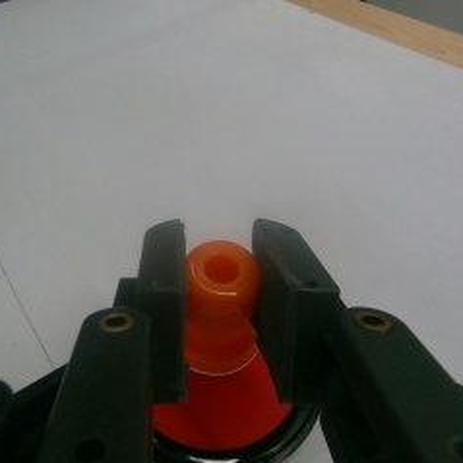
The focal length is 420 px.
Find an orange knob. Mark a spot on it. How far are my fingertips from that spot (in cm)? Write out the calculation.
Where the fingertips would meet: at (214, 264), depth ≈ 11.2 cm
Orange knob: at (223, 268), depth ≈ 9.7 cm
Forward = object depth - fingertip depth = 9.7 - 11.2 = -1.5 cm
Right of the fingertips ≈ 0.1 cm
Down from the fingertips ≈ 0.0 cm
Straight-line distance = √(forward² + right² + down²) = √((-1.5)² + 0.1² + 0.0²) = 1.5 cm
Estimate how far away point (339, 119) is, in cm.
23.6
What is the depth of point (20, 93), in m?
0.269
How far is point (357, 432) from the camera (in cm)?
6.4
